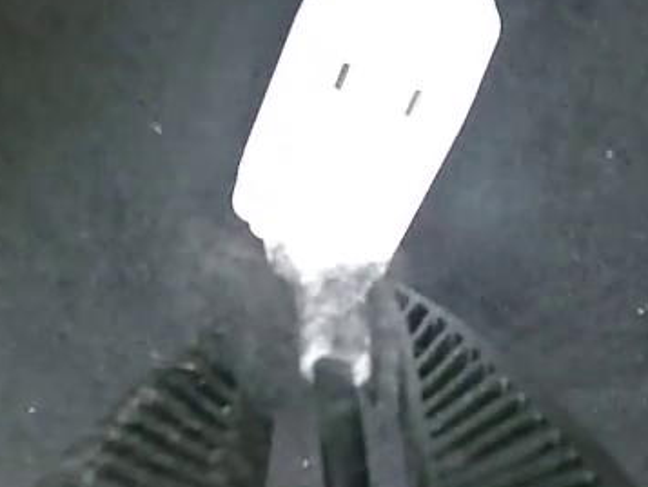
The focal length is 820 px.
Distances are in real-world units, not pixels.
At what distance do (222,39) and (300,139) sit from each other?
0.02 meters

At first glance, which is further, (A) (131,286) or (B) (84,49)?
(A) (131,286)

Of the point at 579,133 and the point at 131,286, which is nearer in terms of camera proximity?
the point at 579,133

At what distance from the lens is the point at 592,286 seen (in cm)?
16.2

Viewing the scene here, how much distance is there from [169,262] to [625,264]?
9.0 cm

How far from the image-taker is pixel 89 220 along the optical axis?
0.17m

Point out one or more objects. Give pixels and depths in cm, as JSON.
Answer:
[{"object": "white socket", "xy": [367, 100], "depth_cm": 13.5}]

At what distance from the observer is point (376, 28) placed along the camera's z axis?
0.13 m

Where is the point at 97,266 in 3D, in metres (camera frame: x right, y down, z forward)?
(-0.045, 0.004, 0.171)

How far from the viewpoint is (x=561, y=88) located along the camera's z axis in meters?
0.14

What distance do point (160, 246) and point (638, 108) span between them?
0.10 metres

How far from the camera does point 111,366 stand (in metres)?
0.18

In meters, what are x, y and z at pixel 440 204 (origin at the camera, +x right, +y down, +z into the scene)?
(0.022, -0.007, 0.156)

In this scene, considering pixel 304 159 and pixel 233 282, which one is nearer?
pixel 304 159

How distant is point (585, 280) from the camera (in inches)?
6.35

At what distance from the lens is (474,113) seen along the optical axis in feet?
0.48

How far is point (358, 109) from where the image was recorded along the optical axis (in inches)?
5.35

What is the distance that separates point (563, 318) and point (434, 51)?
0.07m
